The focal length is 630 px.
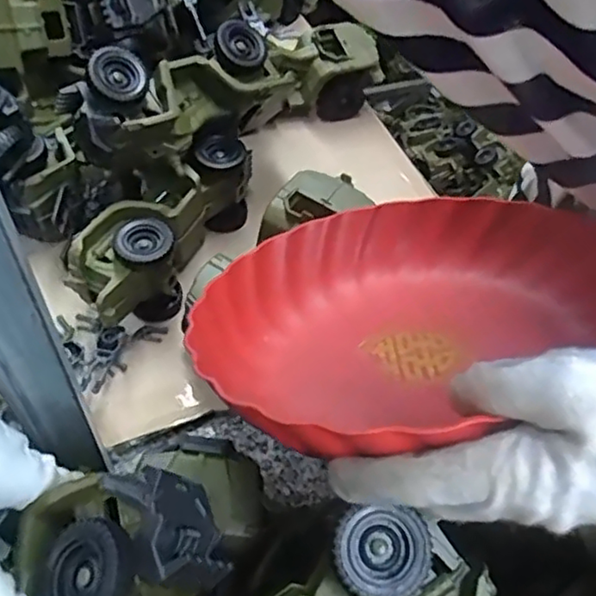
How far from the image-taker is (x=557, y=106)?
0.893ft

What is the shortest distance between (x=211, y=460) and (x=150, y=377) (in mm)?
135

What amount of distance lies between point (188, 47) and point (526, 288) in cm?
41.9

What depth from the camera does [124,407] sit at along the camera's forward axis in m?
0.469

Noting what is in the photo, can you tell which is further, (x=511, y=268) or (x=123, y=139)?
(x=123, y=139)

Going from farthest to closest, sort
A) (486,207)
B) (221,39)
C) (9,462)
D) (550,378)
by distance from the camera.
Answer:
(221,39)
(486,207)
(9,462)
(550,378)

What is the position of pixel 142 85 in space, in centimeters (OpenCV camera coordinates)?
(-11.4, -15.6, 46.3)

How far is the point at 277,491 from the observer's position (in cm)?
45.2

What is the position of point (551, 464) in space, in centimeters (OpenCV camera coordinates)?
(8.9, 5.9, 22.2)

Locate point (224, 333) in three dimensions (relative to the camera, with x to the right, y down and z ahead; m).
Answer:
(-0.044, 0.022, 0.380)

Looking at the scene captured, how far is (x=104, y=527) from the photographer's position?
0.855ft

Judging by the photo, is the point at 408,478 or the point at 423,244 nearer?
the point at 408,478

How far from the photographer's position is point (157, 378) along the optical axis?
0.490 meters

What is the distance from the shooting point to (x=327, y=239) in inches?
17.87

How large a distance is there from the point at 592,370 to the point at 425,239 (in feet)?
0.793

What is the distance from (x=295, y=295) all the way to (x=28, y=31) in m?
0.330

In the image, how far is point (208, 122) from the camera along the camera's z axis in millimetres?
520

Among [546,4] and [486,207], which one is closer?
[546,4]

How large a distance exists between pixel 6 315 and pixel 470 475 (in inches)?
7.56

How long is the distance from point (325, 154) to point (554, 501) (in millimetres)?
518

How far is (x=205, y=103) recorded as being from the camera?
0.520 m

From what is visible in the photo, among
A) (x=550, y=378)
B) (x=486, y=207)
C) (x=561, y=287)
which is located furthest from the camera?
(x=486, y=207)

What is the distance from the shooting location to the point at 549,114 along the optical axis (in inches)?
10.84
